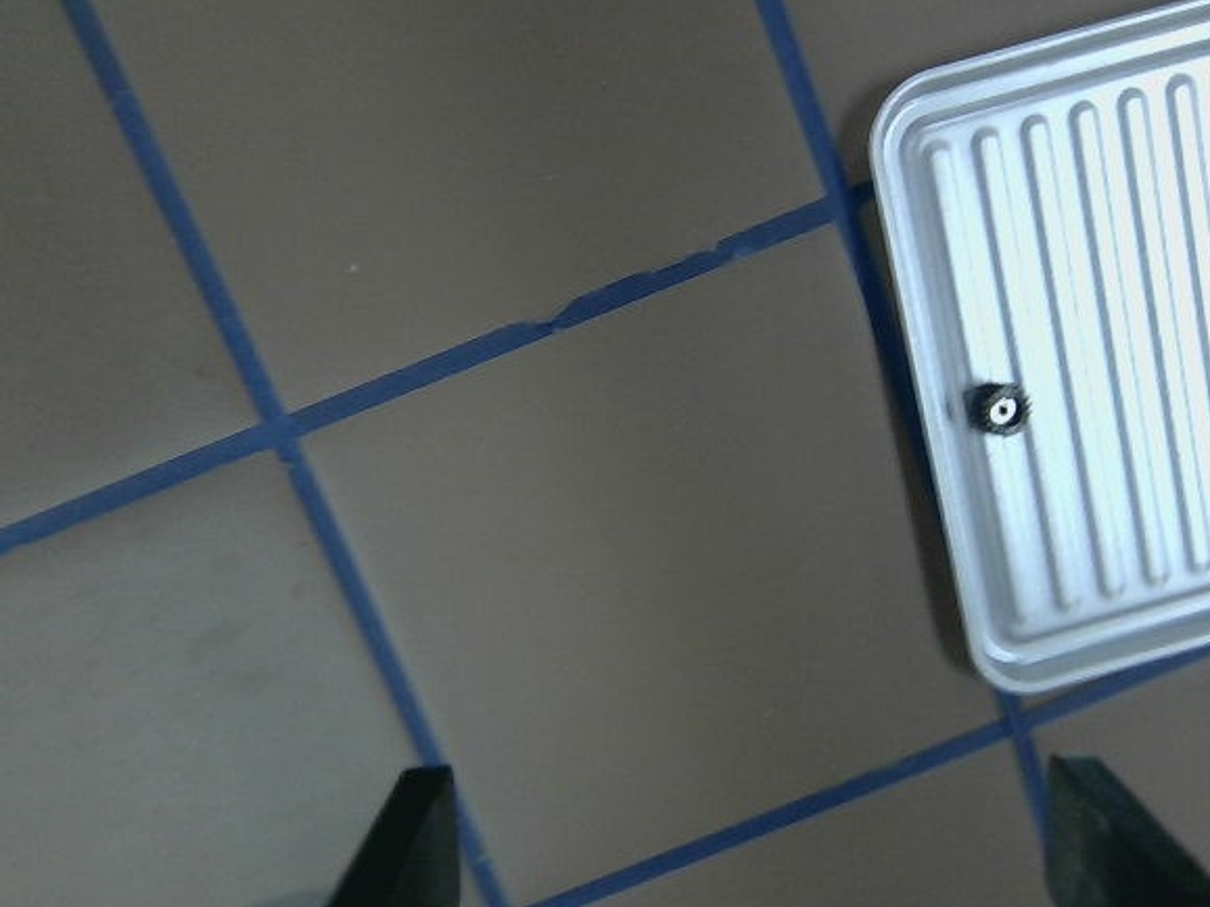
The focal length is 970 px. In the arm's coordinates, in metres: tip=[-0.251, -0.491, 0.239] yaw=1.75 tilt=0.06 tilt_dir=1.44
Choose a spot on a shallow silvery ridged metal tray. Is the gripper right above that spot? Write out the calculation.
Shallow silvery ridged metal tray: pixel (1079, 182)
Where the gripper would land: (670, 501)
Gap right in the picture ≈ 0.167 m
Gap up in the picture ≈ 0.127 m
Picture right, in the arm's axes = (cos(yaw), sin(yaw)) = (cos(1.75), sin(1.75)) = (-0.178, 0.984)
Picture up, in the arm's axes = (-sin(yaw), cos(yaw)) = (-0.984, -0.178)
Move = gap right × picture right + gap up × picture up = 0.167 × (-0.178, 0.984) + 0.127 × (-0.984, -0.178) = (-0.155, 0.142) m
Goal = tip + move = (-0.251, -0.491) + (-0.155, 0.142) = (-0.406, -0.349) m
Length of the move = √((-0.155)² + 0.142²) = 0.210 m
Lined up (within 0.02 m)? 0.210 ≥ 0.02, so no
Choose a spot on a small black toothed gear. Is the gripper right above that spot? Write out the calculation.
Small black toothed gear: pixel (999, 406)
Where the gripper would land: (670, 501)
Gap right in the picture ≈ 0.136 m
Gap up in the picture ≈ 0.037 m
Picture right, in the arm's axes = (cos(yaw), sin(yaw)) = (cos(1.75), sin(1.75)) = (-0.178, 0.984)
Picture up, in the arm's axes = (-sin(yaw), cos(yaw)) = (-0.984, -0.178)
Move = gap right × picture right + gap up × picture up = 0.136 × (-0.178, 0.984) + 0.037 × (-0.984, -0.178) = (-0.061, 0.127) m
Goal = tip + move = (-0.251, -0.491) + (-0.061, 0.127) = (-0.312, -0.364) m
Length of the move = √((-0.061)² + 0.127²) = 0.141 m
Lined up (within 0.02 m)? 0.141 ≥ 0.02, so no
